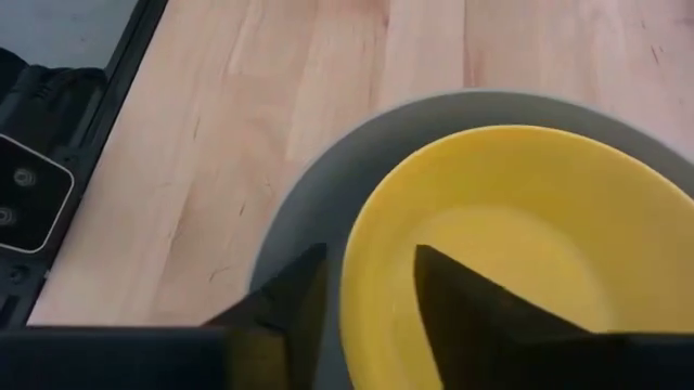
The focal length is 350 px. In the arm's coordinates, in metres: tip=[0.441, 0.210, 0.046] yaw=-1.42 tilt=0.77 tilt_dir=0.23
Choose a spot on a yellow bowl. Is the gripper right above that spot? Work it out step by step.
Yellow bowl: pixel (548, 210)
Spot straight below the gripper: (377, 257)
Offset right in the image ≈ 0.057 m
Offset up in the image ≈ 0.017 m
Image right, in the arm's axes = (cos(yaw), sin(yaw)) = (cos(-1.42), sin(-1.42)) = (0.150, -0.989)
Image up, in the arm's axes = (-sin(yaw), cos(yaw)) = (0.989, 0.150)
Move = offset right · image right + offset up · image up = 0.057 · (0.150, -0.989) + 0.017 · (0.989, 0.150) = (0.025, -0.054) m
Goal = tip + move = (0.441, 0.210) + (0.025, -0.054) = (0.466, 0.156) m
Distance to move = √(0.025² + (-0.054)²) = 0.060 m
Lined up (within 0.02 m)? 0.060 ≥ 0.02, so no
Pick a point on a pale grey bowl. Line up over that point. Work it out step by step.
Pale grey bowl: pixel (336, 184)
Spot straight below the gripper: (377, 257)
Offset right in the image ≈ -0.014 m
Offset up in the image ≈ 0.024 m
Image right, in the arm's axes = (cos(yaw), sin(yaw)) = (cos(-1.42), sin(-1.42)) = (0.150, -0.989)
Image up, in the arm's axes = (-sin(yaw), cos(yaw)) = (0.989, 0.150)
Move = offset right · image right + offset up · image up = -0.014 · (0.150, -0.989) + 0.024 · (0.989, 0.150) = (0.022, 0.017) m
Goal = tip + move = (0.441, 0.210) + (0.022, 0.017) = (0.463, 0.227) m
Distance to move = √(0.022² + 0.017²) = 0.028 m
Lined up before moving (within 0.02 m)? 0.028 ≥ 0.02, so no
